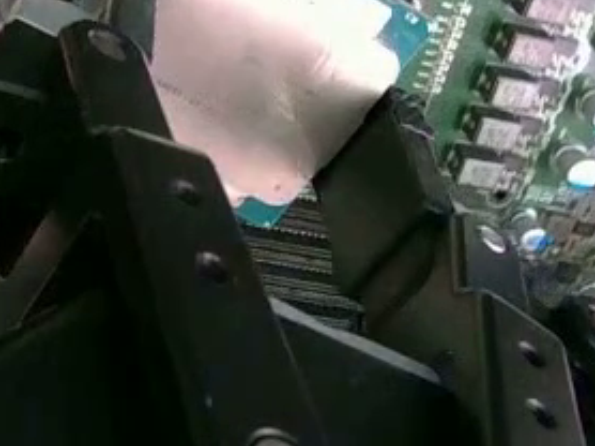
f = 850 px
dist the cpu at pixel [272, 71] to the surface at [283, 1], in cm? Roughly 1.3 cm
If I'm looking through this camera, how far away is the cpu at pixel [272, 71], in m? Roughly 0.143 m
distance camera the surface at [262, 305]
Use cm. Roughly 7.8 cm
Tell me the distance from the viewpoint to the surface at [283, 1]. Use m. Roughly 0.135 m
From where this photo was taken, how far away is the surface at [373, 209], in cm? Roughly 13.9 cm
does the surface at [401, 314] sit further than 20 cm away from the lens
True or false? False
